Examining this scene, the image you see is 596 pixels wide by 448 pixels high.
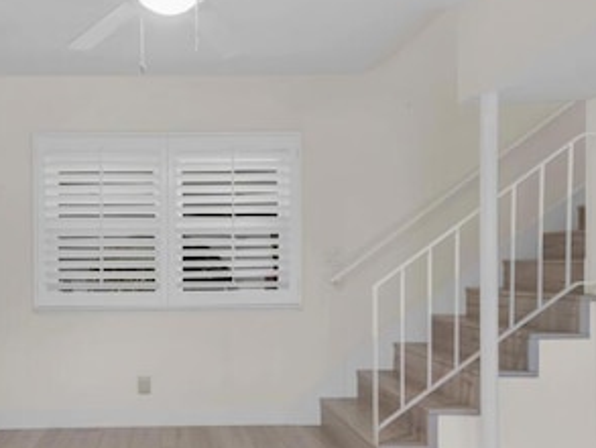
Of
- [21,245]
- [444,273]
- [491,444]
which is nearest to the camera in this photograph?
[491,444]

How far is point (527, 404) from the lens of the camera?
3.72 m

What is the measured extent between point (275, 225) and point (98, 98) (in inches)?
63.6

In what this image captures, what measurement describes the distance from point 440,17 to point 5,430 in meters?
3.93

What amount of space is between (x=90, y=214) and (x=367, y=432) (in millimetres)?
2412

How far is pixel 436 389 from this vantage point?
392cm

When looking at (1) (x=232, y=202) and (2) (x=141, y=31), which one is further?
(1) (x=232, y=202)

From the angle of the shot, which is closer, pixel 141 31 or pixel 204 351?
pixel 141 31

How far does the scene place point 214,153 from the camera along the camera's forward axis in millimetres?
4575

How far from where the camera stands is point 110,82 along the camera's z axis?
4.47 meters

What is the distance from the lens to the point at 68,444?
149 inches

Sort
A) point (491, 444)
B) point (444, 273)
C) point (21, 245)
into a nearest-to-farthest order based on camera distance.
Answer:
point (491, 444) → point (21, 245) → point (444, 273)

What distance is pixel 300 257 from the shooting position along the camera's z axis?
15.3 ft

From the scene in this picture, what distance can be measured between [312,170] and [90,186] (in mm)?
1655

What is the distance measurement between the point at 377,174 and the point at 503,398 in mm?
1884

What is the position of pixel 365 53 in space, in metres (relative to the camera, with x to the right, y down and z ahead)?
(0.40, -1.11, 4.35)

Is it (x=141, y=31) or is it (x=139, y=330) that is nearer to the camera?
(x=141, y=31)

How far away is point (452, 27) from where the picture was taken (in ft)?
13.3

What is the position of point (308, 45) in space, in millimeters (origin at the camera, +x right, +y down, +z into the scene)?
(31, -1121, 4099)

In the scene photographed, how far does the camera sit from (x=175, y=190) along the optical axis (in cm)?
449

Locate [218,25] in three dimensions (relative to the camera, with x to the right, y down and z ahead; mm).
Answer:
(-479, -1142, 3634)

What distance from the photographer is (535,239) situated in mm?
5335

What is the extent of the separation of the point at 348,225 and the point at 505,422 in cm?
176
